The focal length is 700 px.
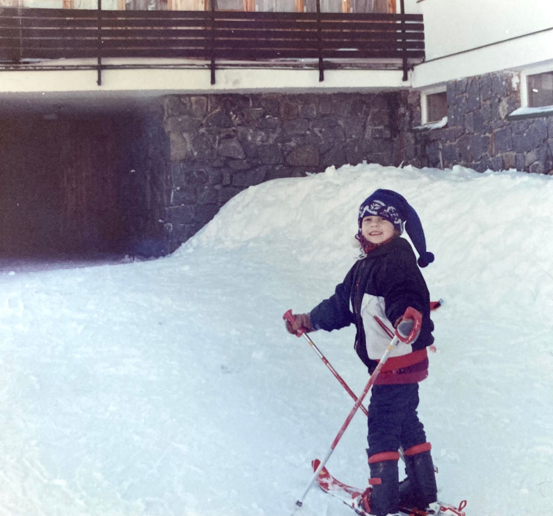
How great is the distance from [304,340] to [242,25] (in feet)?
18.2

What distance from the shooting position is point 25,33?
29.1ft

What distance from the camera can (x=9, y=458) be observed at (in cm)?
344

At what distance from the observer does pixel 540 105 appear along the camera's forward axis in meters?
8.04

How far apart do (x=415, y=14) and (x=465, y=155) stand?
2.21 meters

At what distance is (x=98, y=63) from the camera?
8.90m

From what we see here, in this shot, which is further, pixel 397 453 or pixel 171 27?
pixel 171 27

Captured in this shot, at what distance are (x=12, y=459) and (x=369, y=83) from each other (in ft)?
24.6

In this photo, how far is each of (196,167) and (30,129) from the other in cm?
545

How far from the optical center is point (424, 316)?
282cm

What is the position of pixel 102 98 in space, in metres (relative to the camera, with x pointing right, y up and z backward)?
(-2.47, 2.26, -9.88)

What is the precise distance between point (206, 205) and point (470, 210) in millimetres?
3975

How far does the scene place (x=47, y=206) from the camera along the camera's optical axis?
13.9m

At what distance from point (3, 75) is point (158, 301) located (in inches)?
181

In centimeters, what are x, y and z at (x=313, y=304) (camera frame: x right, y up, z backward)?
(32, -41, -614)

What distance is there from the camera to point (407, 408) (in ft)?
9.42

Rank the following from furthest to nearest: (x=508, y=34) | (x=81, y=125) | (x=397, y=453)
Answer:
1. (x=81, y=125)
2. (x=508, y=34)
3. (x=397, y=453)

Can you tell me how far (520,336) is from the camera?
509 cm

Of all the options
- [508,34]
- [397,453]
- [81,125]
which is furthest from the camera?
[81,125]

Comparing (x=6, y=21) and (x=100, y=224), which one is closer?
(x=6, y=21)

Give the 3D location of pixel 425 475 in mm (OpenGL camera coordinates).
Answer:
(616, -899, -2879)

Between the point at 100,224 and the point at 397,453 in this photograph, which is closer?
the point at 397,453

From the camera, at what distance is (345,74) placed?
950 centimetres
